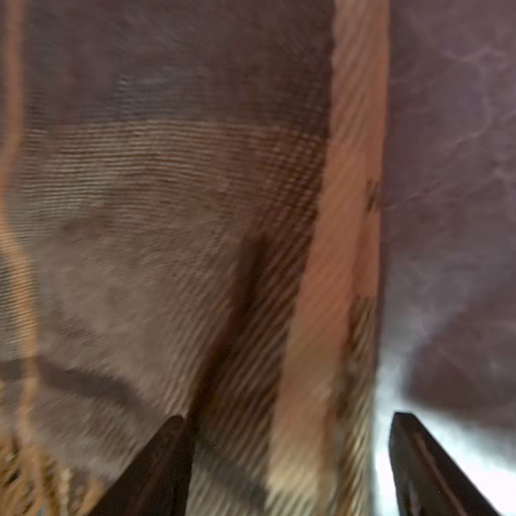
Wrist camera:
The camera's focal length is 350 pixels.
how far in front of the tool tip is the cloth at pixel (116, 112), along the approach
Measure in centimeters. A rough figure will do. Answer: 4
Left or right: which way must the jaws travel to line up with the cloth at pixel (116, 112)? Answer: left
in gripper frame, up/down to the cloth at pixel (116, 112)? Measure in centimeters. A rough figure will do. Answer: up by 8
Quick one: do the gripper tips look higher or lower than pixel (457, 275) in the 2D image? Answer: lower
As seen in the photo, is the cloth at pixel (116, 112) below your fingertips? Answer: no
